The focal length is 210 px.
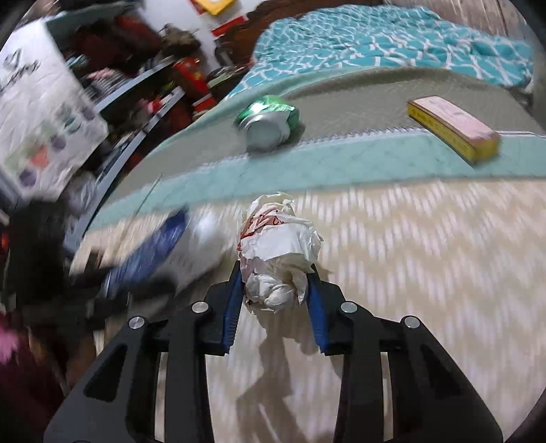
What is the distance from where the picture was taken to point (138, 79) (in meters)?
1.11

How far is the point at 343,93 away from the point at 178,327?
39.7 centimetres

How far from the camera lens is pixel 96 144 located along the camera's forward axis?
814mm

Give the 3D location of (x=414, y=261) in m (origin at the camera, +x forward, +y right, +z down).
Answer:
(0.118, 0.093, 0.027)

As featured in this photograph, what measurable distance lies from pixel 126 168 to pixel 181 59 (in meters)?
1.28

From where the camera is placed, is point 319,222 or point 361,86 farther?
point 361,86

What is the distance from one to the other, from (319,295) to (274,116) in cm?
22.5

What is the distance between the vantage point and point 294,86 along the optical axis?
0.39 meters

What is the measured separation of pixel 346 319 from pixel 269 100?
0.30 meters

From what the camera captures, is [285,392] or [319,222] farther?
[319,222]

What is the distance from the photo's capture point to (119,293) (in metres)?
0.12

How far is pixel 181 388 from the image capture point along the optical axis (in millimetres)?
41

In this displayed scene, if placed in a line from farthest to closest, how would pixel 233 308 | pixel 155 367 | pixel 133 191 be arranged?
pixel 133 191 > pixel 233 308 > pixel 155 367

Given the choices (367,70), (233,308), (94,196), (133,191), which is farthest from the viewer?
(94,196)

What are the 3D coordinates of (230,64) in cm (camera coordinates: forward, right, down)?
(166.9, -42.3, -154.4)

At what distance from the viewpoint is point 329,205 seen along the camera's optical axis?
17.7 cm

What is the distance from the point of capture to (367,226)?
14.9 centimetres

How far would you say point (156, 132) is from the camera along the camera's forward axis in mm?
1313

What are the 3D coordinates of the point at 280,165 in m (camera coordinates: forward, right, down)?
(0.244, 0.009, -0.065)

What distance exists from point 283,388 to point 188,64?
2.23 m

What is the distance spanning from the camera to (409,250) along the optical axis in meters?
0.12

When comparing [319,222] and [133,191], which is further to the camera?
[133,191]

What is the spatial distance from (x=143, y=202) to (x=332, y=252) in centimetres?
35.7
